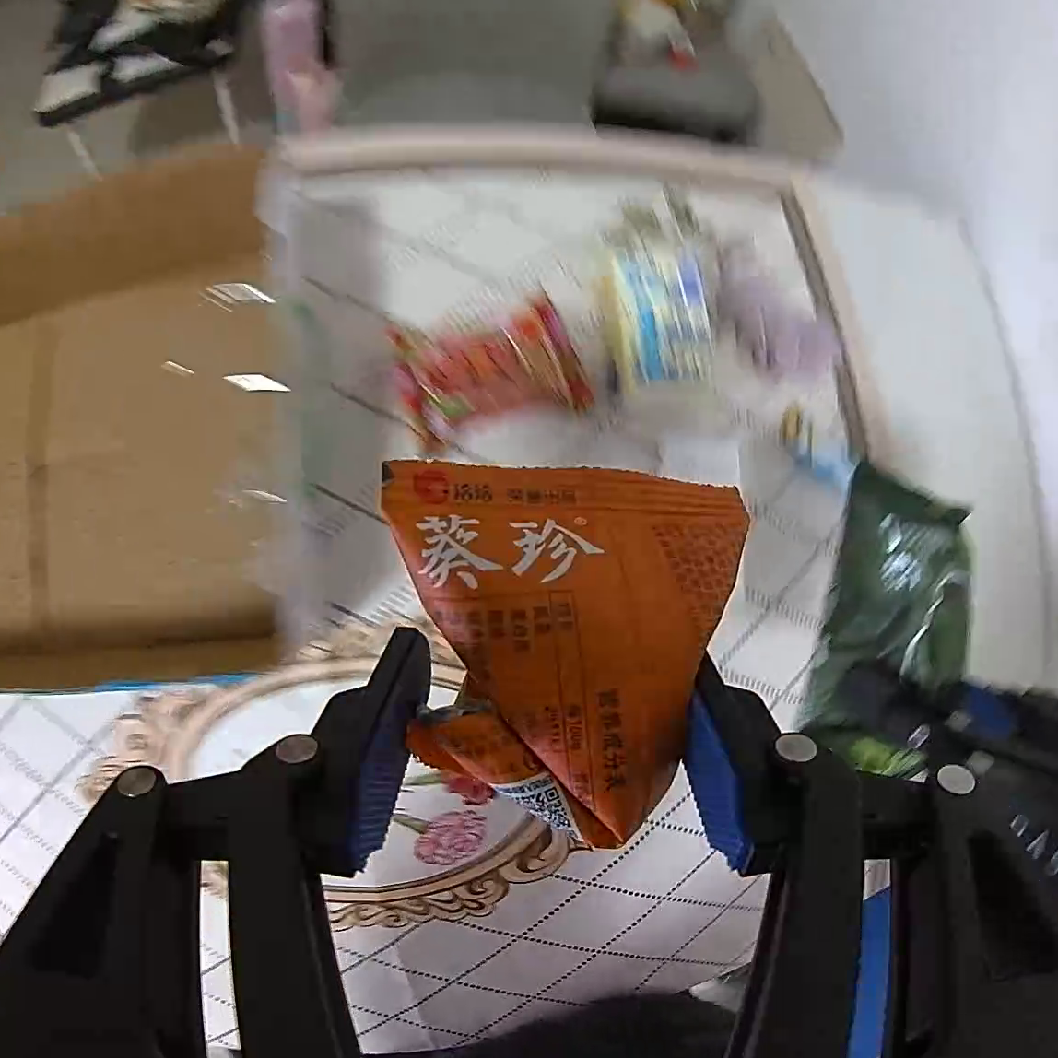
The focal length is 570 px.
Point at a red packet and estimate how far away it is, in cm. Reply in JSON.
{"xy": [490, 370], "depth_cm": 34.3}
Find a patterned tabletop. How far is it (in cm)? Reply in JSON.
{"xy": [501, 905], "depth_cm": 30.0}
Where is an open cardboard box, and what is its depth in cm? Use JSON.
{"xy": [68, 453], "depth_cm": 27.0}
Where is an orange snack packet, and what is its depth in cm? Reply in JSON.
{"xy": [575, 602], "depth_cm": 9.9}
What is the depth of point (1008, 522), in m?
0.446
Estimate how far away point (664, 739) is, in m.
0.096
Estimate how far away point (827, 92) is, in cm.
70.7
